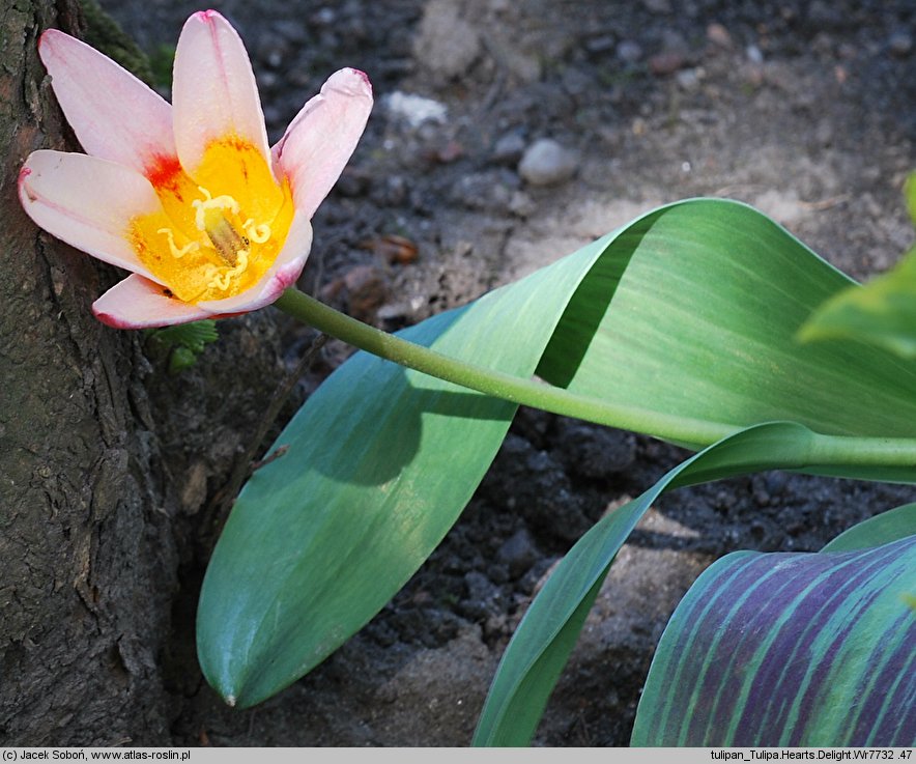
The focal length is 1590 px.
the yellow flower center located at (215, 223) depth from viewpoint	361 mm
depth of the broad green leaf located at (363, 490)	403 mm
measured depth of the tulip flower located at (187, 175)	367 mm
